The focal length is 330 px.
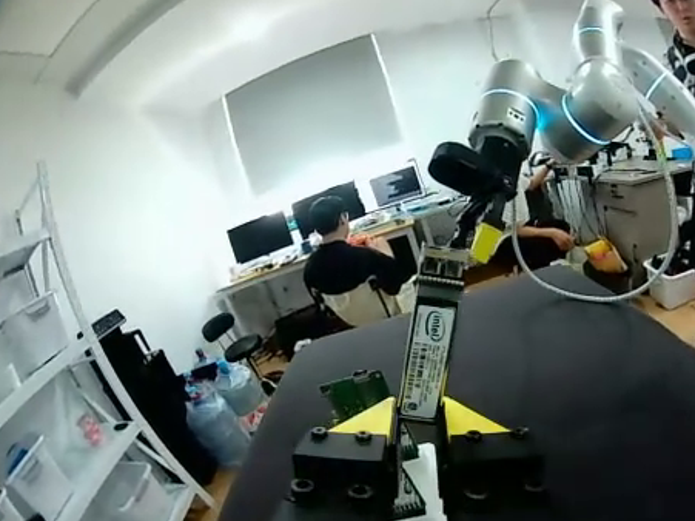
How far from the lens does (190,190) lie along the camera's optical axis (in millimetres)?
2773

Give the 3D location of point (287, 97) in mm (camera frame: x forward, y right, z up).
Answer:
(2912, -663, 1596)

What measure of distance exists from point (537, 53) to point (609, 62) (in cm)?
292.5

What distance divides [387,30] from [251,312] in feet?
10.014

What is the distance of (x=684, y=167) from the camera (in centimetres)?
112.6

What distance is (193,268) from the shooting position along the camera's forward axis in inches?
100.40

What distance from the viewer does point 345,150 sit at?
2933mm

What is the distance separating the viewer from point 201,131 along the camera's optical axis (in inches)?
121.79

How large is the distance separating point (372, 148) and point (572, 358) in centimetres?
278.5

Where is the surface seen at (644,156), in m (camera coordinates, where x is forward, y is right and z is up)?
(1.789, 2.453, 0.973)

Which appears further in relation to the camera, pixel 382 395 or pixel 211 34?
pixel 211 34

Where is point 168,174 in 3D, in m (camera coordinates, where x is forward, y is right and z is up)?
(2.511, -1.625, 0.755)

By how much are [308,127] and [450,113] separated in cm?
133.6

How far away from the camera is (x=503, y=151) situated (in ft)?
1.238

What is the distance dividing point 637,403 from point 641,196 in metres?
1.730

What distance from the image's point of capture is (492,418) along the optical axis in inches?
13.10

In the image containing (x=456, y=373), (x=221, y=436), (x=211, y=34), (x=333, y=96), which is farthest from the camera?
(x=333, y=96)

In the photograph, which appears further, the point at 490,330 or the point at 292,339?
the point at 292,339

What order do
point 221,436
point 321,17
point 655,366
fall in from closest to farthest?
point 655,366, point 221,436, point 321,17

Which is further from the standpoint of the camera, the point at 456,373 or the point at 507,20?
the point at 507,20

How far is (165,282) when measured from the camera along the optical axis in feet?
7.163

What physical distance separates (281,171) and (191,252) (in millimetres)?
1154

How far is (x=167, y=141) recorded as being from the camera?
255.2cm
